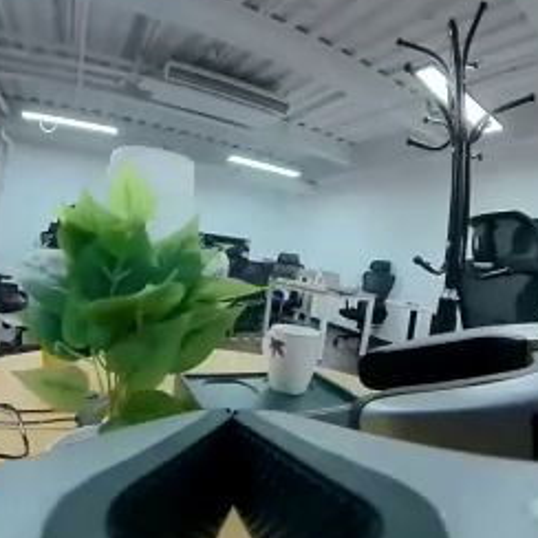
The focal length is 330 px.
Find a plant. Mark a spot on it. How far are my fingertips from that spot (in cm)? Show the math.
Where the fingertips would meet: pixel (245, 397), depth ~ 11.0 cm
Plant: pixel (135, 305), depth ~ 18.5 cm
Forward = object depth - fingertip depth = 18.5 - 11.0 = 7.5 cm
Right of the fingertips ~ -5.7 cm
Down from the fingertips ~ -1.8 cm
Straight-line distance = sqrt(forward**2 + right**2 + down**2) = sqrt(7.5**2 + (-5.7)**2 + (-1.8)**2) = 9.6 cm
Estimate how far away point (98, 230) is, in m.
0.191
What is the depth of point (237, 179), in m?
4.976
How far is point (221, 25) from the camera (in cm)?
222.4
